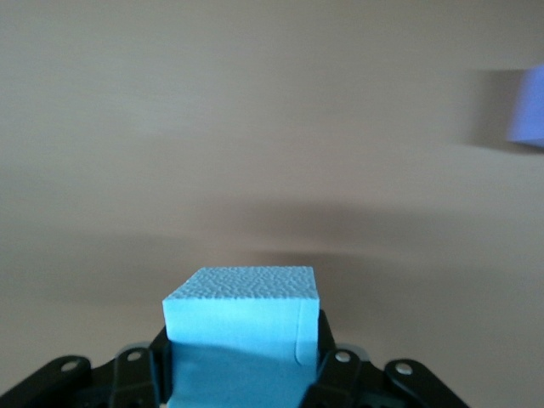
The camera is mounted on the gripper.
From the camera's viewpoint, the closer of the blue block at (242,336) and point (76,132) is the blue block at (242,336).
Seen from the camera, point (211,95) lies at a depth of 10.2 inches.
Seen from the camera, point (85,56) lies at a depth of 9.9 inches.
